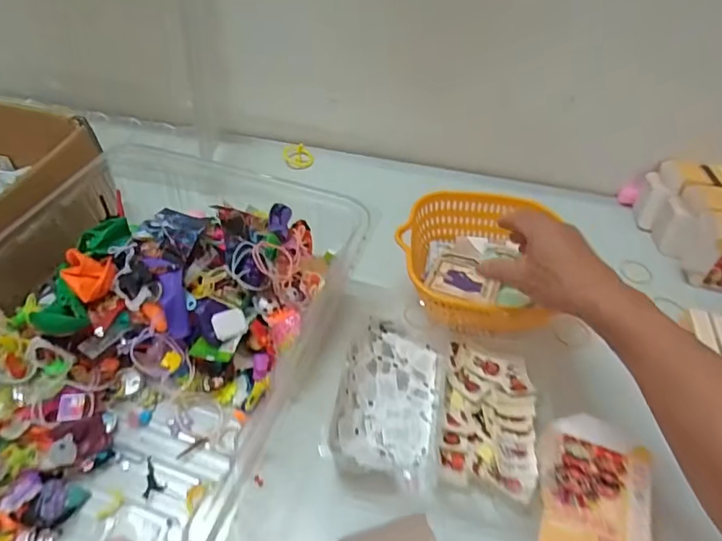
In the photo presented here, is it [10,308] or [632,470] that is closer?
[632,470]

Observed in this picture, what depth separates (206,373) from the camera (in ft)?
1.719

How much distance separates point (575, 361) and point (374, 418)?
0.876ft

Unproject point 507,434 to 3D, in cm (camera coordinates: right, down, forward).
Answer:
(14.8, 16.6, 49.3)

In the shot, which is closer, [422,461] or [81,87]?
[422,461]

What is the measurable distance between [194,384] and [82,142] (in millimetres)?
322

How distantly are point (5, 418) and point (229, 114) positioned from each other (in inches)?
22.26

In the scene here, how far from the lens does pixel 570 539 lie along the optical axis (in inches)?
15.79

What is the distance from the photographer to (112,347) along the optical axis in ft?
1.652

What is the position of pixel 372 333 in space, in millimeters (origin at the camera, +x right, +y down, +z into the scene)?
(13, 72, 554)

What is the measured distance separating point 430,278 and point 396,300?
0.085m

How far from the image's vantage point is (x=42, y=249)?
0.525m

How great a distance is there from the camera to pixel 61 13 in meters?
0.791

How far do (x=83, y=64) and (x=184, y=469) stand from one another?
0.735 metres

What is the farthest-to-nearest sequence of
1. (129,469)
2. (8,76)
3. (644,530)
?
(8,76) > (129,469) > (644,530)

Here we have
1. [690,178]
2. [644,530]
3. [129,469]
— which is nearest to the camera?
[644,530]

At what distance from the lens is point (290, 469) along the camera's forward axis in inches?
18.67

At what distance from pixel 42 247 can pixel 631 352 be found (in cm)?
57.2

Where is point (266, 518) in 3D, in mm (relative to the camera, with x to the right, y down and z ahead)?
(-86, 227, 446)

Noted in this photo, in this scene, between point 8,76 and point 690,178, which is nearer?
point 690,178

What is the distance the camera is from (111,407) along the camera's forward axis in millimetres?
515

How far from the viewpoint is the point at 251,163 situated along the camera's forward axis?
83.0cm

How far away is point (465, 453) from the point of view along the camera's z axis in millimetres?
482
